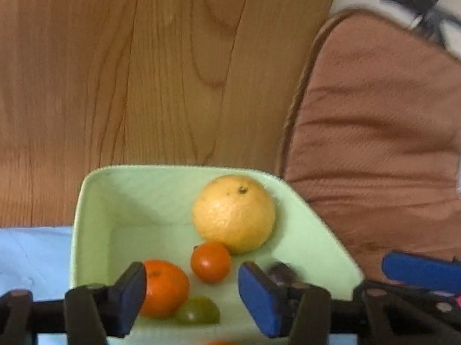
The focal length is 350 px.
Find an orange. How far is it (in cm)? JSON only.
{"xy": [167, 290], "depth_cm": 20.2}
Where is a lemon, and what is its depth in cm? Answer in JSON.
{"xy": [234, 208], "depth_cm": 25.2}
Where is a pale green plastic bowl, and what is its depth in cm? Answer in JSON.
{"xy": [133, 213], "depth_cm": 29.0}
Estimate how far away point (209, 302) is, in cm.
20.4
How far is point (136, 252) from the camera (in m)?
0.27
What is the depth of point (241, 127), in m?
0.33
